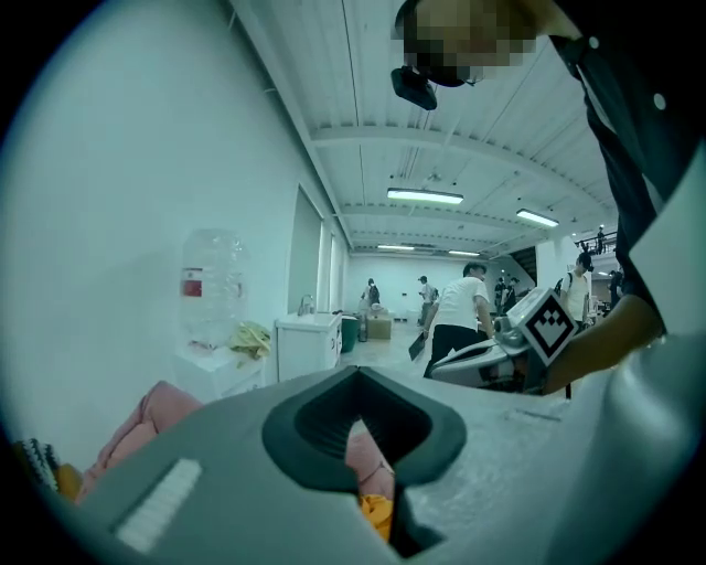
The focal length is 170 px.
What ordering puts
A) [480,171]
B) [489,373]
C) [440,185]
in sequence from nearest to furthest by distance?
[489,373], [480,171], [440,185]

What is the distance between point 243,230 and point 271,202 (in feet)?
1.454

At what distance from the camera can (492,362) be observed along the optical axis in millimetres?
144

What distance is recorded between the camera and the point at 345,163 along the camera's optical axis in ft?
6.754

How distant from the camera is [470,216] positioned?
307.1 centimetres

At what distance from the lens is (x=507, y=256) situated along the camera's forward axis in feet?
13.720

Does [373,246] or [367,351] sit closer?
[367,351]

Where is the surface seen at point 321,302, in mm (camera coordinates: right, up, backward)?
(-632, -351, -3143)

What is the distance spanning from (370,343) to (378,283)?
5.987ft

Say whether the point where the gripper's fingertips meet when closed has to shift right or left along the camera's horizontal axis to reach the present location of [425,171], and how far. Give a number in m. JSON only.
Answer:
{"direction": "right", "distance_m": 1.030}

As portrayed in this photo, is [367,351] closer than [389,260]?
Yes

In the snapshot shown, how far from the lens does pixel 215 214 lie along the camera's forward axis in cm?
72.0

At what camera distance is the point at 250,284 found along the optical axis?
1.063 metres

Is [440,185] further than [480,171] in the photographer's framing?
Yes

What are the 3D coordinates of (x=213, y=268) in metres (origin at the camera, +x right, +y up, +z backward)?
(-0.500, 0.057, -0.485)

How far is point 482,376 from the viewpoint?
0.485ft

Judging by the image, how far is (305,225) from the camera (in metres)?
2.254

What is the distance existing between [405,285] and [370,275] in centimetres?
101.9

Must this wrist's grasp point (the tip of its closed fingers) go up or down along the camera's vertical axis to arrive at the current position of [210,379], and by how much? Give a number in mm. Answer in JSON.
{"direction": "down", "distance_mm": 246}

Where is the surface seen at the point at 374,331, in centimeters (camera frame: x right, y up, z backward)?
(45.1, -106.3, -366.7)

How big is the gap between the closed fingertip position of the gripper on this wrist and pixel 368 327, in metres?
3.693

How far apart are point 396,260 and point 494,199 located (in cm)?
277.6

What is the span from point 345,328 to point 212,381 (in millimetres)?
2269

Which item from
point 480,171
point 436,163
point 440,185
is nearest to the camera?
point 436,163

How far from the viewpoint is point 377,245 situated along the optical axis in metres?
4.435

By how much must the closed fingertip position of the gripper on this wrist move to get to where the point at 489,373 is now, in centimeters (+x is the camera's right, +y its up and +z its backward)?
(14.4, -4.7, -3.4)

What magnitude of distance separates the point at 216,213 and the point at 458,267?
208.62 inches
